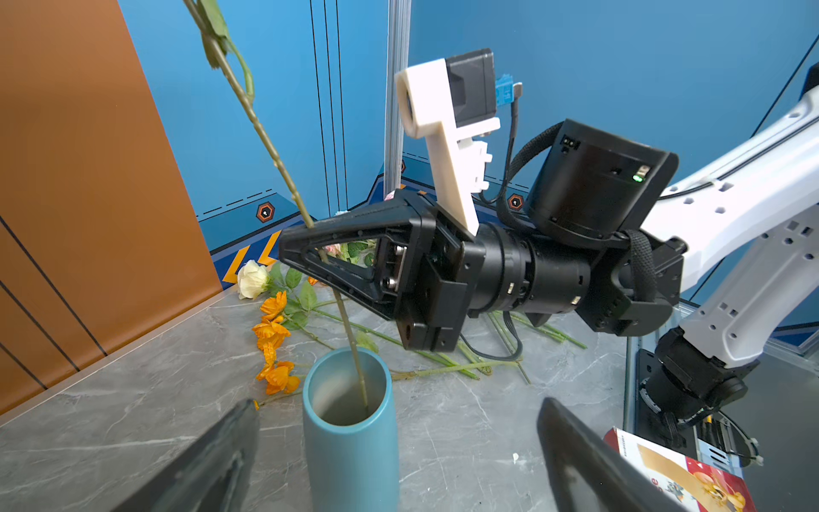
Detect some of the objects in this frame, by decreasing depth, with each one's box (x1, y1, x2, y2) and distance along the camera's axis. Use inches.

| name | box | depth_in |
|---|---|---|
| white rose | [237, 259, 268, 299] | 22.8 |
| orange flower | [260, 291, 287, 322] | 20.7 |
| orange flower | [253, 320, 290, 340] | 19.5 |
| orange flower | [263, 361, 300, 395] | 16.2 |
| blue vase | [303, 347, 399, 512] | 8.4 |

